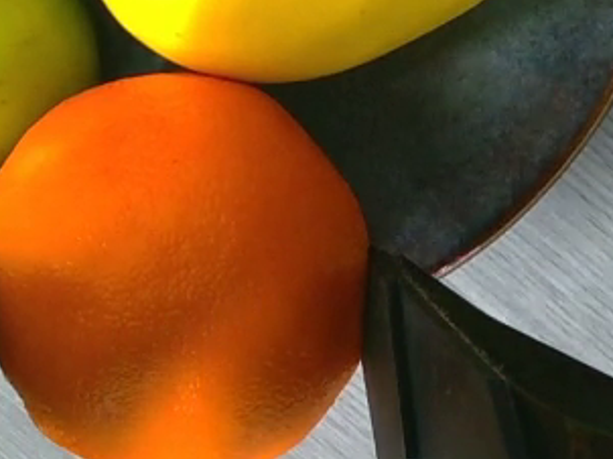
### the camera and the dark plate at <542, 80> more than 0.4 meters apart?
No

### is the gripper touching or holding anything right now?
The dark finger at the lower right looks to be right up against the orange fruit, but I can't tell if it's gripping it.

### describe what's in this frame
A close-up of an orange fruit beside a yellow item and a yellow-green one, with a dark plate on a grey streaked surface and a dark gripper finger at the lower right.

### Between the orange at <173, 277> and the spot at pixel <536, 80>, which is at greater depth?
The spot at pixel <536, 80>

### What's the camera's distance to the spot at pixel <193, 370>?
Roughly 0.118 meters

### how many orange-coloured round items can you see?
just one

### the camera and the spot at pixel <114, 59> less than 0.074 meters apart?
No

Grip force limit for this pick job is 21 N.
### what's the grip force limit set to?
21 N

